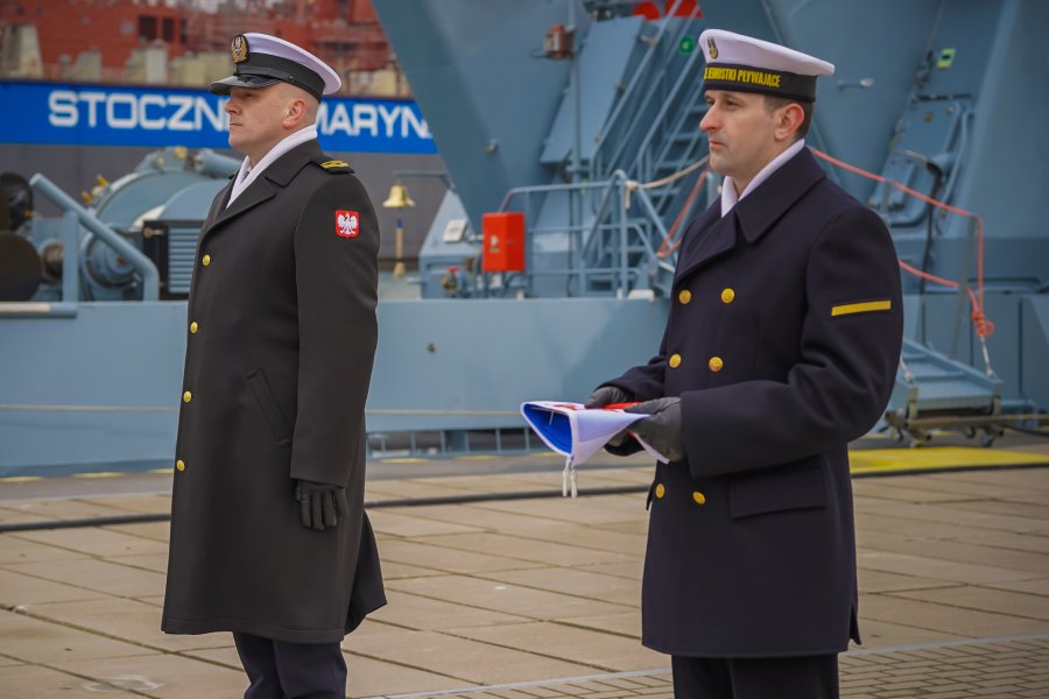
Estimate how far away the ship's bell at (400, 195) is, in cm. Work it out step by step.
Endpoints: (382, 203), (415, 203)
True size: about 35.0 cm
Apparent size = 415 - 382 = 33 px
Focal length: about 1790 px
Distance = focal length * true size / apparent size = 1790 * 35.0 / 33 = 1898.5 cm
